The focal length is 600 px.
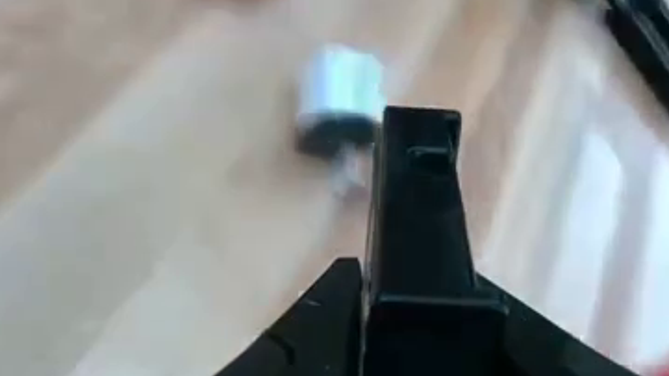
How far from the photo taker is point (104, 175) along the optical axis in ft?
0.62

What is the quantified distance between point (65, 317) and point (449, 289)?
0.14 metres

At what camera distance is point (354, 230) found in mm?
247

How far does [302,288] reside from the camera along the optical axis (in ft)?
0.74

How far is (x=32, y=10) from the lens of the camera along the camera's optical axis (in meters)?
0.19

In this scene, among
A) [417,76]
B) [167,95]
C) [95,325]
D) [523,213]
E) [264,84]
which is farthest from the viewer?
[523,213]

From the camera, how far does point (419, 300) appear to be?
2.67 inches

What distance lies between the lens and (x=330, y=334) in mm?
75

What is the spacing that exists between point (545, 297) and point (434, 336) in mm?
270

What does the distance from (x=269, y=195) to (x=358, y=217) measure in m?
0.04

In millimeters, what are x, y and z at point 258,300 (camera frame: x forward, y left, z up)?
(211, 27, -40)

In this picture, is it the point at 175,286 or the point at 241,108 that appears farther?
the point at 241,108

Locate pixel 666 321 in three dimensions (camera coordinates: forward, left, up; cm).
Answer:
(39.1, -21.8, -8.8)

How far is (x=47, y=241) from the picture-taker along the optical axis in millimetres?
174

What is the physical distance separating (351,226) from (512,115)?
145 millimetres

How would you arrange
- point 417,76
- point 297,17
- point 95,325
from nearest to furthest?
point 95,325
point 297,17
point 417,76

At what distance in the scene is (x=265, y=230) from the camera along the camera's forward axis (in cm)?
22.1

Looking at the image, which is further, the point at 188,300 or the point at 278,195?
the point at 278,195

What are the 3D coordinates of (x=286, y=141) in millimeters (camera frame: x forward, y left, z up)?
(237, 19, 18)

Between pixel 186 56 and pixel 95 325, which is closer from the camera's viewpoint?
pixel 95 325

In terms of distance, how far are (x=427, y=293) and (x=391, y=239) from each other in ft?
0.04

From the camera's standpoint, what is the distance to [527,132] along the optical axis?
13.61 inches
